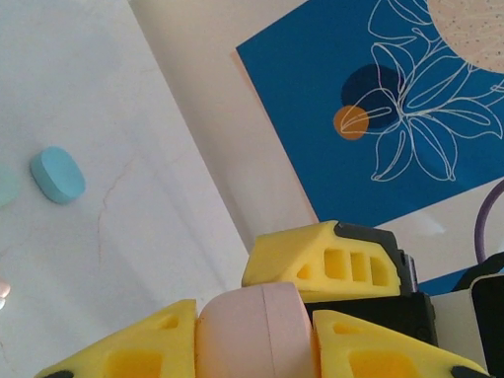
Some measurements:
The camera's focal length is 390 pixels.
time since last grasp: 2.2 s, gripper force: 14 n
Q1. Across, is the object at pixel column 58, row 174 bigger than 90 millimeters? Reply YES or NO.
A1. NO

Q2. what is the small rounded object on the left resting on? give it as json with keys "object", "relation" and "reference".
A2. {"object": "small blue rounded object", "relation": "on", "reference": "whitish surface"}

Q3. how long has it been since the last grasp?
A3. it's been 2.2 s since the last grasp.

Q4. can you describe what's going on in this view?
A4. yellow gripper fingers are at the bottom of the view, with a pale pink object between them. to the left is a whitish surface with a small blue rounded object on it. on the other side there's a blue picture with a white line-drawn flower and some circles.

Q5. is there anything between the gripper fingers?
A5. yes, there's something between them.

